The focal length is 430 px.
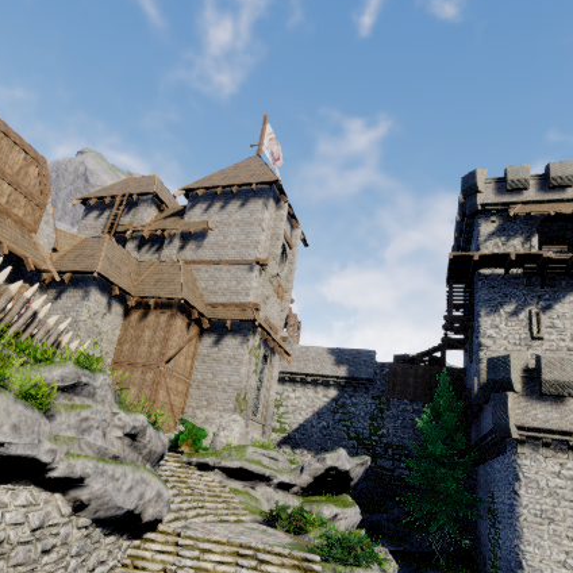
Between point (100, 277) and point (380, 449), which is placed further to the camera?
point (380, 449)

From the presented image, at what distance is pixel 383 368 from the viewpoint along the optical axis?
122 feet

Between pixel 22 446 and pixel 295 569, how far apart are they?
26.5ft

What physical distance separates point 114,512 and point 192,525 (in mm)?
5024

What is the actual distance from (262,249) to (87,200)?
49.7ft

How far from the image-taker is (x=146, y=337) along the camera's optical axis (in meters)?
21.5

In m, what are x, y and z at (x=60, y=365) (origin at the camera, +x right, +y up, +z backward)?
(-4.95, -1.73, -8.92)

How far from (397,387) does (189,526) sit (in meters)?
26.2

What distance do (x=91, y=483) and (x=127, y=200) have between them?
25.5m

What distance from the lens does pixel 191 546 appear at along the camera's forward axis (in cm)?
1129

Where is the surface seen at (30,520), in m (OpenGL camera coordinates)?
(-4.50, -4.11, -6.94)

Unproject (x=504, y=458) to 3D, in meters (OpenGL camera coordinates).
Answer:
(10.67, -8.59, -21.89)

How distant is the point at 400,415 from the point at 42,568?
3167cm

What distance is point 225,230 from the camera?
1064 inches

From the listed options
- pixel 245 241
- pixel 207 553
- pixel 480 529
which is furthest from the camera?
pixel 480 529

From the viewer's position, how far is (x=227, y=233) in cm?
2690

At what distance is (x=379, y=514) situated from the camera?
29.6 m

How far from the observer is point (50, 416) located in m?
8.23

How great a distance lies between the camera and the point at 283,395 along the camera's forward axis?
38.5 metres

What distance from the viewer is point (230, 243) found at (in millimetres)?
26491

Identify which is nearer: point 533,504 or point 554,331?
point 533,504

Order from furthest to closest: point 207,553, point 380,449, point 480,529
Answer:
point 380,449 → point 480,529 → point 207,553

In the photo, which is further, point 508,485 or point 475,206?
point 475,206
